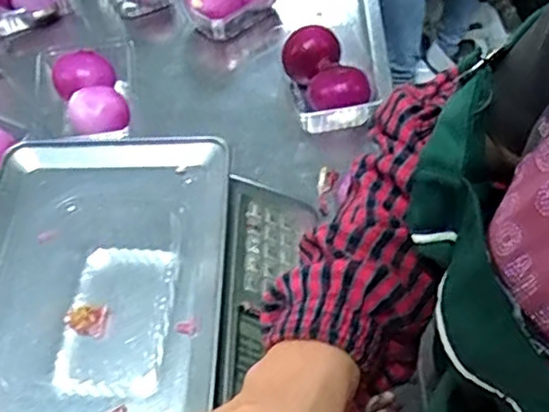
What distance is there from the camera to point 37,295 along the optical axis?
0.57 m

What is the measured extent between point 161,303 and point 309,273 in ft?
0.76

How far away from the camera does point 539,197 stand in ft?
0.92

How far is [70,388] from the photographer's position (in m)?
0.52

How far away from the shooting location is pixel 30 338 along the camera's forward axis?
546mm

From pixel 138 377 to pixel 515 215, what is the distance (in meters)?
0.34

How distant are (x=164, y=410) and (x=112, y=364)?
0.203ft

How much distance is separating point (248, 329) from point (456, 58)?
164.3cm

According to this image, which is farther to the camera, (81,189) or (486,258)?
(81,189)

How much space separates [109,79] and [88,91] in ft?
0.25

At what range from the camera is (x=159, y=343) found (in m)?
0.54

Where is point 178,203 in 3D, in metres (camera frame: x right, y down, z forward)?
(-0.093, -0.003, 0.622)

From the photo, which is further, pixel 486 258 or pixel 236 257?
pixel 236 257

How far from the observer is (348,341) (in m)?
0.34

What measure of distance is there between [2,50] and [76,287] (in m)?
0.50

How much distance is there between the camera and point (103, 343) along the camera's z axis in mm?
543

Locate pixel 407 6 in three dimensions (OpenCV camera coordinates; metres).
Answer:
(0.359, -0.537, 1.718)

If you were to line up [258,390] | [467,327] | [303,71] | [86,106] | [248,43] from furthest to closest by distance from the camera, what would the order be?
[248,43]
[303,71]
[86,106]
[258,390]
[467,327]

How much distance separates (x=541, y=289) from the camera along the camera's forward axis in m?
0.27

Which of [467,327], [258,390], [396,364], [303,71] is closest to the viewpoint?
[467,327]

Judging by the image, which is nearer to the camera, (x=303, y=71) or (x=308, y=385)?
(x=308, y=385)

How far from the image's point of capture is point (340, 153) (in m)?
0.83

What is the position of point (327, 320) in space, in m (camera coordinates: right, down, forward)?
(0.028, 0.060, 0.342)
